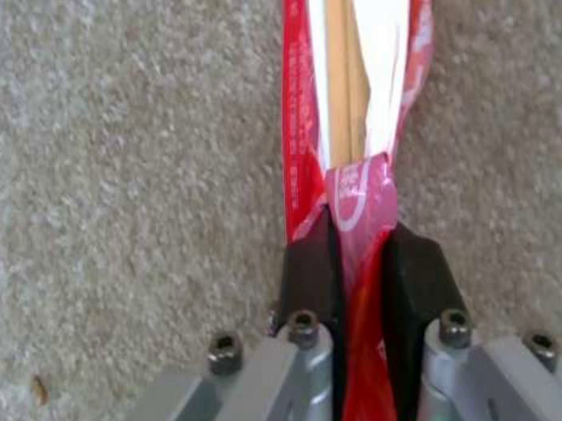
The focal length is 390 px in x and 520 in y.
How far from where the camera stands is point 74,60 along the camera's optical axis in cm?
17.2

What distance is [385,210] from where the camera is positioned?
116mm

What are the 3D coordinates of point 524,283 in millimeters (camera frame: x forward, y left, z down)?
(130, -88, 19)

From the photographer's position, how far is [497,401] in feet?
0.215

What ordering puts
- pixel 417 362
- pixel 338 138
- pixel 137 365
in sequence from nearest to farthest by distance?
1. pixel 417 362
2. pixel 338 138
3. pixel 137 365

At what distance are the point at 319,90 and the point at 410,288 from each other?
0.059 m

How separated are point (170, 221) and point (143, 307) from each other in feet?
0.094

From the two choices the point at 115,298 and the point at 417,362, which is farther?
the point at 115,298

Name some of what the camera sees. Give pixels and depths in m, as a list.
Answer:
- long red plastic chopstick wrapper (353, 69): 0.126 m

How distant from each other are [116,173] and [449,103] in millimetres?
133

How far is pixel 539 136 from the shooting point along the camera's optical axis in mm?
130

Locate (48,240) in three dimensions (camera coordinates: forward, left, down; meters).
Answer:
(0.174, 0.097, 0.010)

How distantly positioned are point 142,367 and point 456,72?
0.149m

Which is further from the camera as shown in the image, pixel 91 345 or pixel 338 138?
pixel 91 345

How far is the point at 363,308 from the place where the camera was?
0.366 ft

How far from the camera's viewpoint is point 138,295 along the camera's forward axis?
16.3cm

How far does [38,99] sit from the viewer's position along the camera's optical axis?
176 mm

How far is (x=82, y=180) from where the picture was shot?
170 mm
